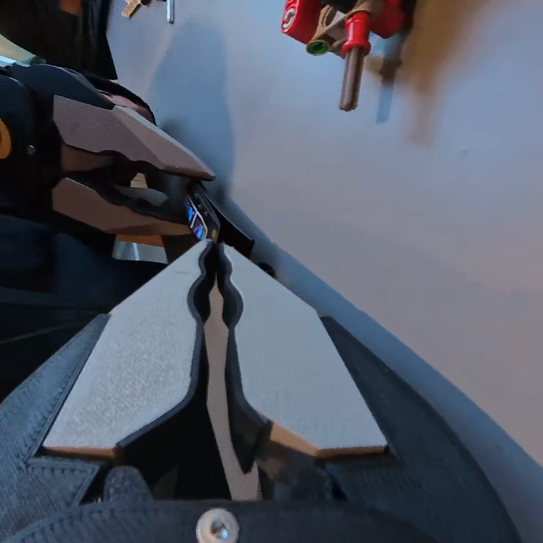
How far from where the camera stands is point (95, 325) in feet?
0.282

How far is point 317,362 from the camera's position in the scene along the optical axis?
84 millimetres

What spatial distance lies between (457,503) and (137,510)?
49mm

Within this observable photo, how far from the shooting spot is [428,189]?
0.101 m

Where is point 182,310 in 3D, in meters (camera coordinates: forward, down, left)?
(0.095, 0.010, 0.026)

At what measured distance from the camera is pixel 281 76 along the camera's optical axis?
160 millimetres

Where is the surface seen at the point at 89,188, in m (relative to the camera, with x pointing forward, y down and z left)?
(0.201, -0.050, 0.111)

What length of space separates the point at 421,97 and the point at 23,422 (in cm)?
12.2

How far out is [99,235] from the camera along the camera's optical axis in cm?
34.3

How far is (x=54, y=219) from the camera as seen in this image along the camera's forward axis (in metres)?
0.217

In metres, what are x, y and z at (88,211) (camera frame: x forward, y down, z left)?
(0.207, -0.037, 0.115)

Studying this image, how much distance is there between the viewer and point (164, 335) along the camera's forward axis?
0.085 metres

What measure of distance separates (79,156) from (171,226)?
0.089 m

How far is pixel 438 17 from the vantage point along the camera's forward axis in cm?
10.5

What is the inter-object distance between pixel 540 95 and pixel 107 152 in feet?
0.604

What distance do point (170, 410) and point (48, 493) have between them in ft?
0.077

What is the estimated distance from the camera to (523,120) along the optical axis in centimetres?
8.6
